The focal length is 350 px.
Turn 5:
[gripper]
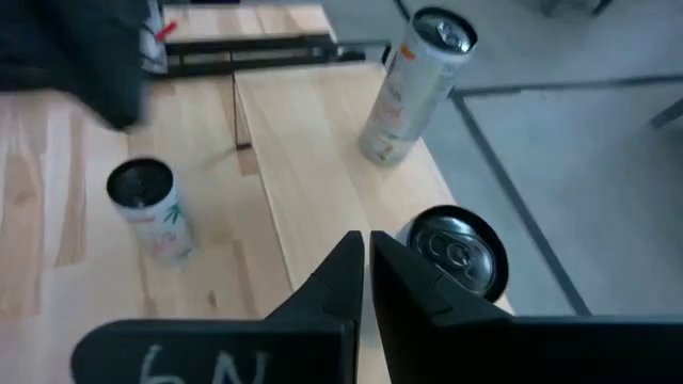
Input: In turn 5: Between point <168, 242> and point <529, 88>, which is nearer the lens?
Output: point <168, 242>
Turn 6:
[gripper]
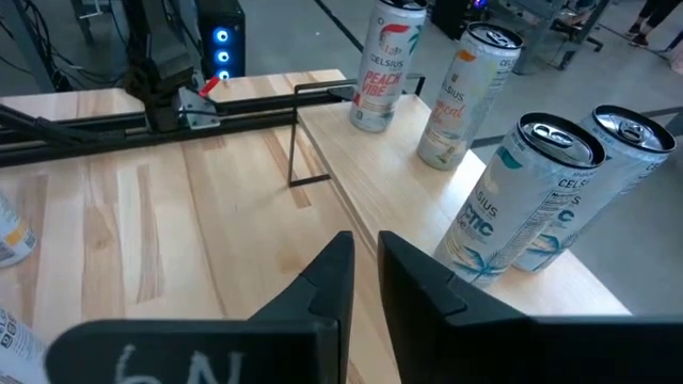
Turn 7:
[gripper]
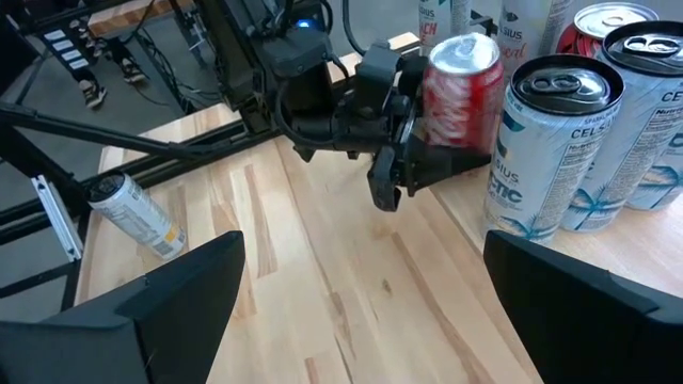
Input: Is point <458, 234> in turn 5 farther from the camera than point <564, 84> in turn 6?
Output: no
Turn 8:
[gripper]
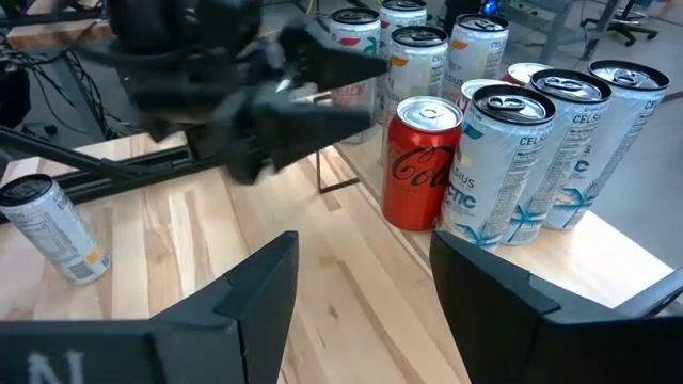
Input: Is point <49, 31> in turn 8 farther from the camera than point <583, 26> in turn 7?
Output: yes
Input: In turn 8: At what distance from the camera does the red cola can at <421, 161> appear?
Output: about 298mm
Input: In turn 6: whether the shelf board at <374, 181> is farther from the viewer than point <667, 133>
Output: yes
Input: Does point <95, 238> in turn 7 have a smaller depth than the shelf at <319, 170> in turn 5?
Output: no
